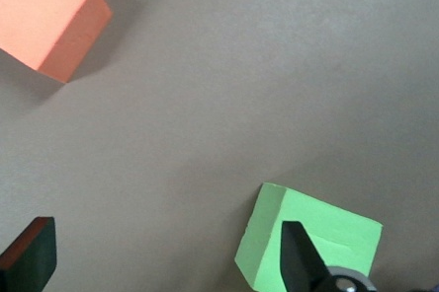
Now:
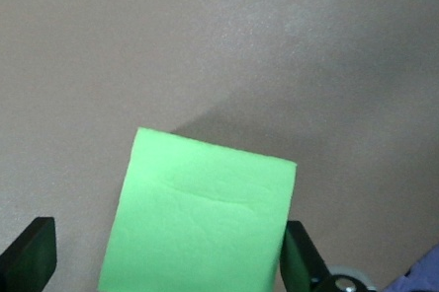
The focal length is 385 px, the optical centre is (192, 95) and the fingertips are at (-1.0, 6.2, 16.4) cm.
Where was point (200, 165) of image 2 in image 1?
[323, 217]
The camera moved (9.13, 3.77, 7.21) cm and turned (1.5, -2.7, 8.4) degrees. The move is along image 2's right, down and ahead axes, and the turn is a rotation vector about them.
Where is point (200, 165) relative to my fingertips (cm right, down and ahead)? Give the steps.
Same point in image 1: (323, 217)
Lens distortion: small
Without the rotation = (323, 217) rotated by (-1.5, 2.7, -8.4) degrees = (362, 208)
Disparity in x = 362 - 200 = 162 px
Pixels from centre = 362 - 192 = 170 px
Depth = (focal length · move right - pixels from centre · move ahead) / disparity = (385 · 9.13 - 170 · 7.21) / 162 = (3515.05 - 1225.7) / 162 = 2289.35 / 162 = 14.1 cm
Right of the camera = (x - centre x) · depth / focal length = (200 - 192) · 14.1 / 385 = 0.3 cm
Down from the camera = (y - centre y) · depth / focal length = (165 - 95) · 14.1 / 385 = 2.6 cm
Offset = (right, down, depth) - fingertips = (0.3, 2.6, 14.1) - (-1.0, 6.2, 16.4) = (1.3, -3.6, -2.3) cm
Between the fingers? no
